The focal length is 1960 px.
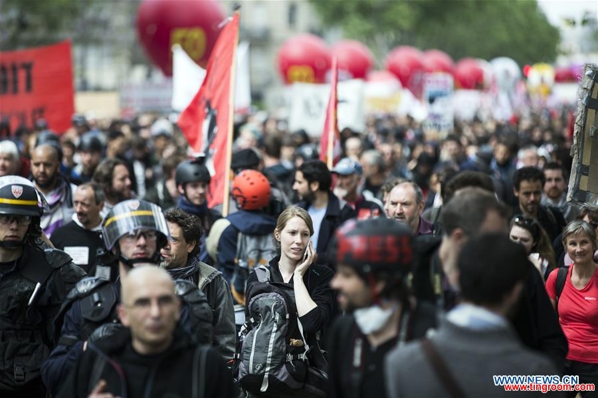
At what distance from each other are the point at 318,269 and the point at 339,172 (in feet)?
20.3

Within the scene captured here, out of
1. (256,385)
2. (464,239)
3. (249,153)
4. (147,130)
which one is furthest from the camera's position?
(147,130)

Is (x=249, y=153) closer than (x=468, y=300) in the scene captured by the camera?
No

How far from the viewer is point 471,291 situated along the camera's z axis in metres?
6.73

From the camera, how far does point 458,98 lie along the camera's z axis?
70.6 meters

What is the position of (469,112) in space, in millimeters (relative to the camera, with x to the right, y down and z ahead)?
(5976, -3029, 68562)

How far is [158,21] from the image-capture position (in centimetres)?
5847

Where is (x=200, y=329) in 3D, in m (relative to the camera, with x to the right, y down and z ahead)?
(-0.43, 0.57, 8.54)

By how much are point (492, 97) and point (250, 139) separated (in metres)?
52.9

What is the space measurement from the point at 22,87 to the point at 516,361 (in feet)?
75.4

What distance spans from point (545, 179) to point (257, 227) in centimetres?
485

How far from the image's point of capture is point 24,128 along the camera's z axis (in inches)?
1180

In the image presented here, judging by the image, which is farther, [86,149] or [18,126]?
[18,126]

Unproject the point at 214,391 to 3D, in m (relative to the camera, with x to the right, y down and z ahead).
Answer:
(-0.34, 0.77, 7.85)

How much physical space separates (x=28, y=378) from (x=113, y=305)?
1.61 meters

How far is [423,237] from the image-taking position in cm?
923

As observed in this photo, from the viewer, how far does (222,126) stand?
771 inches

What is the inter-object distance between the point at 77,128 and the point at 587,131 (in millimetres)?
23519

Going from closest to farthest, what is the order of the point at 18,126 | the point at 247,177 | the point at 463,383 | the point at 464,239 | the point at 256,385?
the point at 463,383
the point at 464,239
the point at 256,385
the point at 247,177
the point at 18,126

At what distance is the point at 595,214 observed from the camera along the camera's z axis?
15.0m

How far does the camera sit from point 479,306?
673cm

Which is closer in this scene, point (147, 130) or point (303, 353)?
point (303, 353)

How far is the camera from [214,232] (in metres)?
15.7
